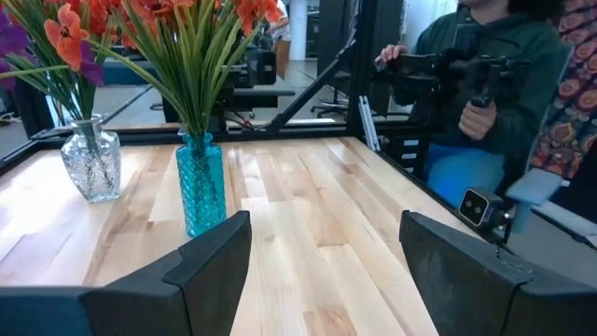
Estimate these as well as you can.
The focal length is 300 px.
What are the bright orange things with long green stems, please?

Flowers, possibly artificial.

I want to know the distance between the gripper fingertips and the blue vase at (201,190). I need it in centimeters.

Distance is 29.2 centimeters.

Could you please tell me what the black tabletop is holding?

The tabletop is actually light wood; it holds vases of flowers.

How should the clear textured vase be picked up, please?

Gently, around its body, keeping it upright.

